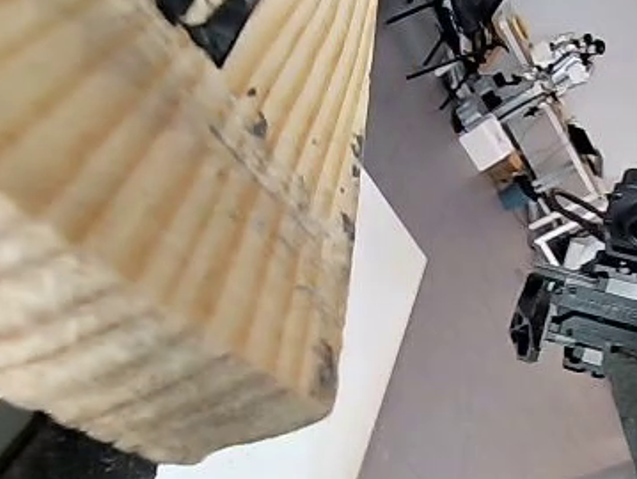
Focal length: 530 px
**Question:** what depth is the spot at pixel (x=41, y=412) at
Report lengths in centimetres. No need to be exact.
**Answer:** It's roughly 6 centimetres from the lens.

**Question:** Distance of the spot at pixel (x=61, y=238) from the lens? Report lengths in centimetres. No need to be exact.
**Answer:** Depth: 5 centimetres.

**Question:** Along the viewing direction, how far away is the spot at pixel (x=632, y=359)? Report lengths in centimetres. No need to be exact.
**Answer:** I'd say 8 centimetres.

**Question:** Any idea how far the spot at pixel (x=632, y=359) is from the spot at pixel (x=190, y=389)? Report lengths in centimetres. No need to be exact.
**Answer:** Estimated: 7 centimetres.

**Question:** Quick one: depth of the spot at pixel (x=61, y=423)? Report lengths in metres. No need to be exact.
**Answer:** I'd say 0.06 metres.

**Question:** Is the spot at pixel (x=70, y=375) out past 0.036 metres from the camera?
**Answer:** Yep

